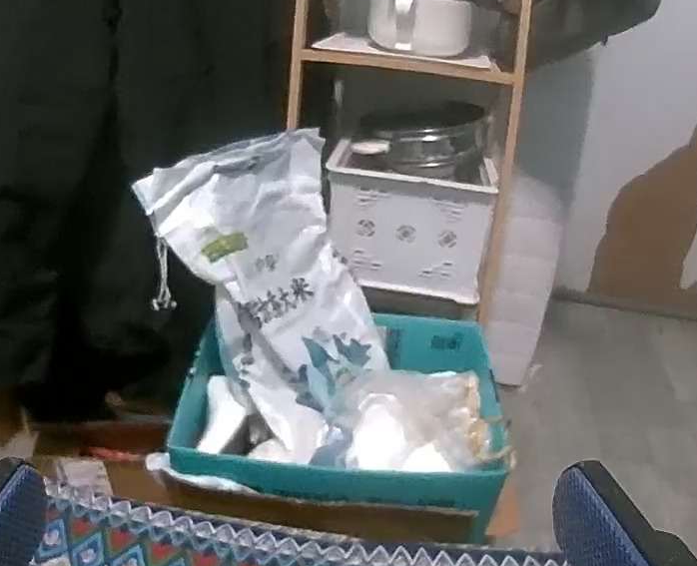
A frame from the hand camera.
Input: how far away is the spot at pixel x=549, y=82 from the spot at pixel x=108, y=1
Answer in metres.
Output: 0.760
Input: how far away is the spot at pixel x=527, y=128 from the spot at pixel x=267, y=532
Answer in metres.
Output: 0.859
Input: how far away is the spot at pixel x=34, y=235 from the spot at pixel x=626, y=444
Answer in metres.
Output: 1.160
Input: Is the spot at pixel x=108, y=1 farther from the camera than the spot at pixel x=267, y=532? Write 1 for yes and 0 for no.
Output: 1
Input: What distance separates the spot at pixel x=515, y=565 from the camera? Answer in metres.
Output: 0.457
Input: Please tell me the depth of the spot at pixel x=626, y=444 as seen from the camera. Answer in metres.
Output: 1.178
